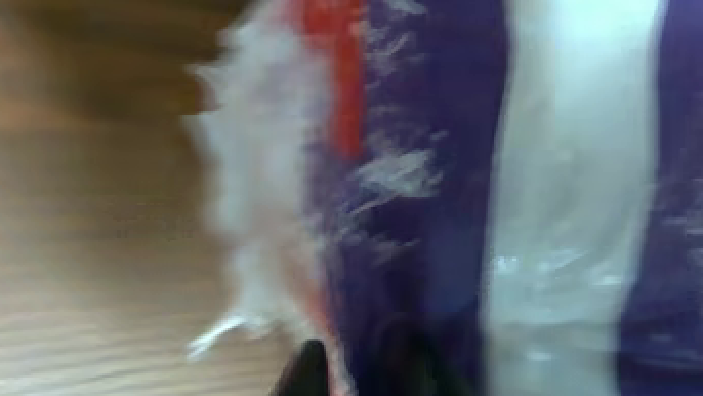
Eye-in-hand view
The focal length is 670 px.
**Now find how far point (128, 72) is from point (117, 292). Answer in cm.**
5.8

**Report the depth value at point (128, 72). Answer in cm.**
17.7

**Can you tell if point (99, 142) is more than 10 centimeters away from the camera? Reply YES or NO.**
YES

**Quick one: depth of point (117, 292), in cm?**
17.6

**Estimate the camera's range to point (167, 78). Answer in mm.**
181

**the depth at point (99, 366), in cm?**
17.5

